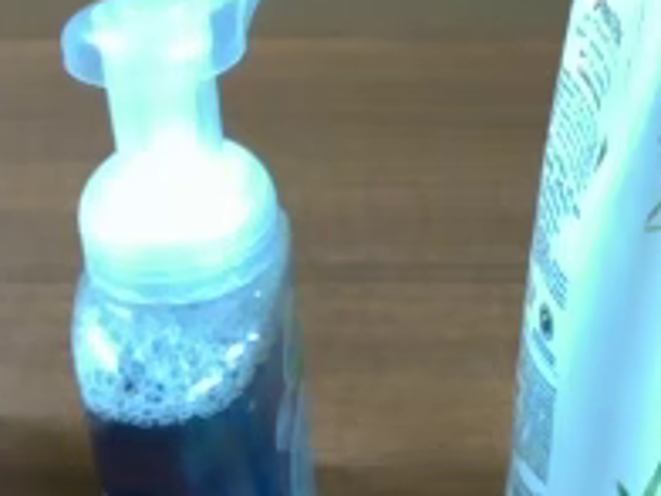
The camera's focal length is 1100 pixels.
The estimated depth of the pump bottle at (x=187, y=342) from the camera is 9.5 inches.
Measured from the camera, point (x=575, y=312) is 8.9 inches away.
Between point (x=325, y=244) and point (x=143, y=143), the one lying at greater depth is point (x=325, y=244).
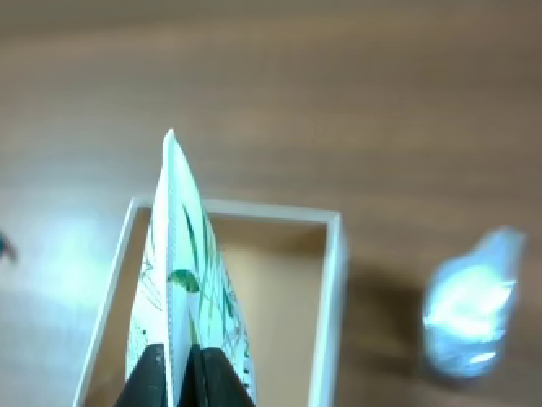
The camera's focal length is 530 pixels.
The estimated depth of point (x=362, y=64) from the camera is 24.0 inches.
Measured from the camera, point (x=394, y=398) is 18.3 inches away.
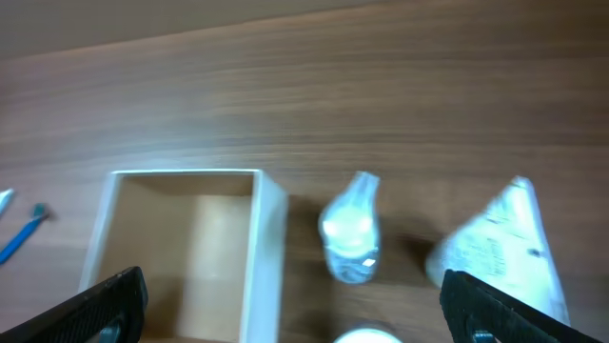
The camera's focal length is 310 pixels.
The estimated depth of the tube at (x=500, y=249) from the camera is 7.4 inches.
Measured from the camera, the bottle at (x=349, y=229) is 8.7 inches away.
